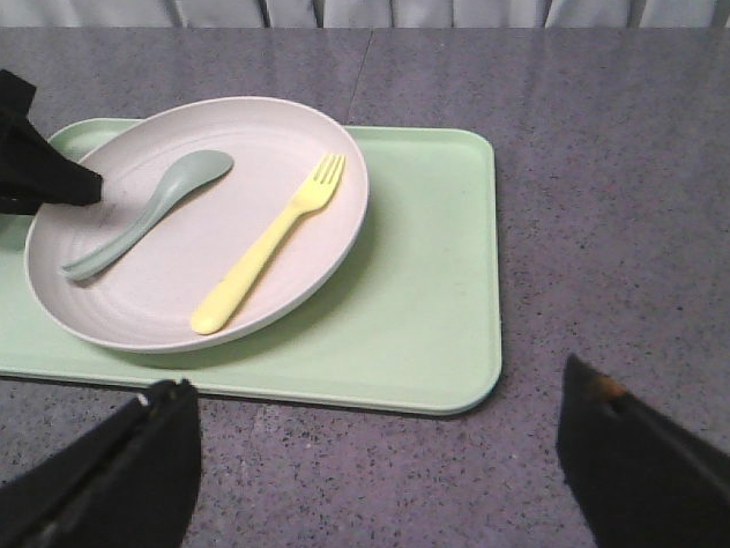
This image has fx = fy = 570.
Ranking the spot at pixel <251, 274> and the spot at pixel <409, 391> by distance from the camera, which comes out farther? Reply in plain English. The spot at pixel <251, 274>, by depth.
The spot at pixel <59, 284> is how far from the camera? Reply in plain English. The spot at pixel <59, 284> sits about 356 mm away.
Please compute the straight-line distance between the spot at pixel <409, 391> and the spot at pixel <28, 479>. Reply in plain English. Looks like 243 mm.
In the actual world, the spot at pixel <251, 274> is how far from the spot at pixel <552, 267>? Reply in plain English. I get 196 mm.
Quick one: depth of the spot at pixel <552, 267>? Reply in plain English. About 372 mm.
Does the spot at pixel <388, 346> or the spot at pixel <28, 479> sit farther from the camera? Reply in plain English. The farther one is the spot at pixel <388, 346>.
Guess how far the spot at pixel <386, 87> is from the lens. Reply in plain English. Maybe 559 mm.
